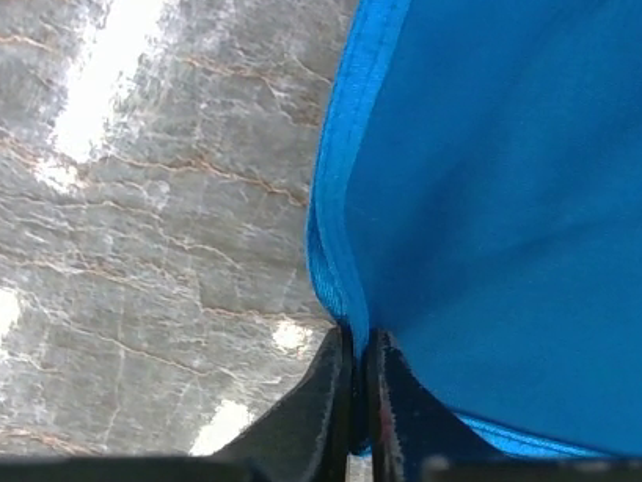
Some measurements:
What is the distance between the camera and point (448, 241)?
Point (448, 241) has a depth from the camera of 140 millimetres.
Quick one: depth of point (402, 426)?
By my estimate, point (402, 426) is 86 millimetres from the camera.
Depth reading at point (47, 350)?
The camera depth at point (47, 350) is 159 millimetres.
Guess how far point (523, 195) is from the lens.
Relative to the camera, point (523, 195) sits at a depth of 135 millimetres.
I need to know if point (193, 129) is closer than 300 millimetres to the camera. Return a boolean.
True
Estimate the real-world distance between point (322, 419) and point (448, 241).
From point (322, 419) to point (448, 241) it is 64 millimetres.
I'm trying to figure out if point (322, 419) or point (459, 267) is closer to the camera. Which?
Between point (322, 419) and point (459, 267), the one closer to the camera is point (322, 419).
